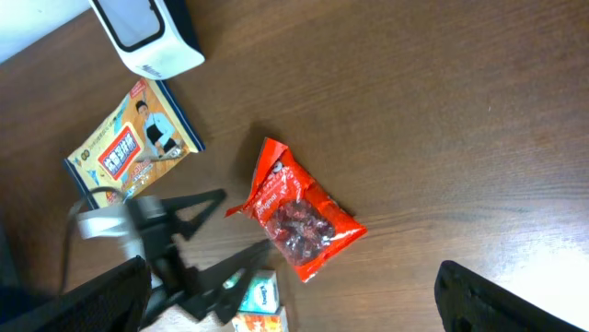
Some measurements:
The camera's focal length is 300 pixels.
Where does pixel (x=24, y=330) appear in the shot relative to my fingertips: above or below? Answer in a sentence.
In the shot, pixel (x=24, y=330) is below the fingertips.
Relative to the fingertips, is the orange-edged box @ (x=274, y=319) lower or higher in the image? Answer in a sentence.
The orange-edged box @ (x=274, y=319) is lower in the image.
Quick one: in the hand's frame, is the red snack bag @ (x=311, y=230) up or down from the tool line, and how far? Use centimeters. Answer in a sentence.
For the arm to point straight at the red snack bag @ (x=311, y=230), its up/down shift in the end effector's frame is 14.7cm down.
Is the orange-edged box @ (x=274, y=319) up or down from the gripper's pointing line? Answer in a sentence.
To aim directly at the orange-edged box @ (x=274, y=319), the end effector must shift, in its own frame, down.
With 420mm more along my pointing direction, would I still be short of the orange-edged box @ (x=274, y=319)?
no
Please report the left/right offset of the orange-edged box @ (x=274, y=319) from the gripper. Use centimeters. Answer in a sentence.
The sideways correction needed to align the end effector with the orange-edged box @ (x=274, y=319) is 2.4cm to the left.
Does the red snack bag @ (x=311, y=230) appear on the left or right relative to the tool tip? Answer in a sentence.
To reach the red snack bag @ (x=311, y=230), the hand has to go right.
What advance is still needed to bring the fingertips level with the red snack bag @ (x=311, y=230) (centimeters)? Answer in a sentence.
In the pointing direction, the distance still to close between the jaws and the red snack bag @ (x=311, y=230) is 22.0cm.
